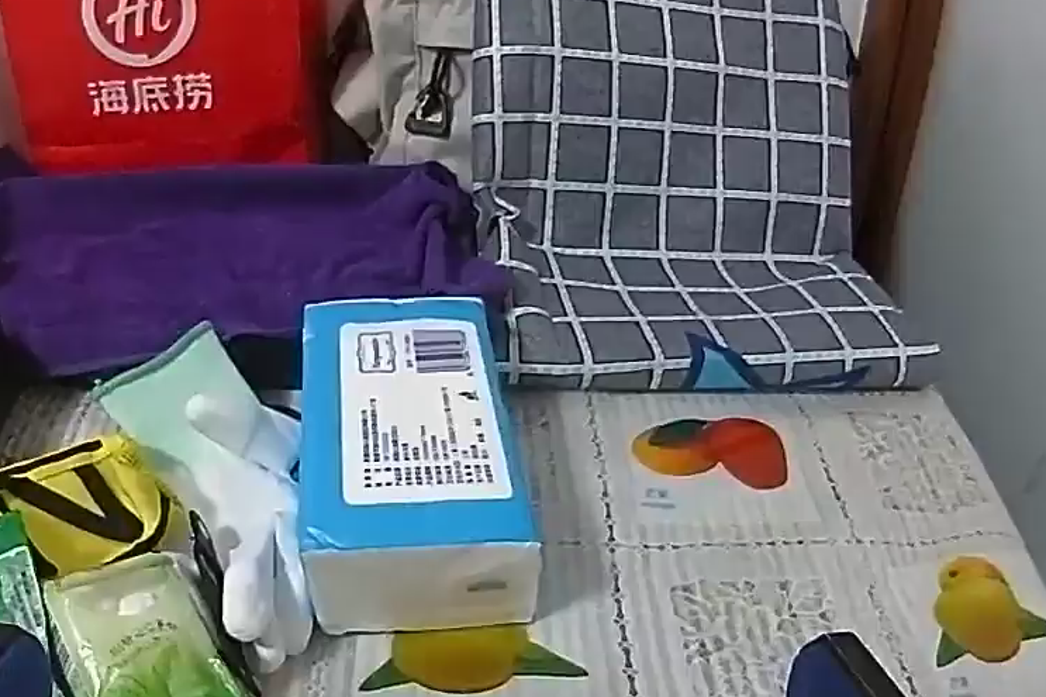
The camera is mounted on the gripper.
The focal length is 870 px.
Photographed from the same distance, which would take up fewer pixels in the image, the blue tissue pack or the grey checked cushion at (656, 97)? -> The blue tissue pack.
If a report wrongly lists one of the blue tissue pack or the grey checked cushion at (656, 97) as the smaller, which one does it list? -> The grey checked cushion.
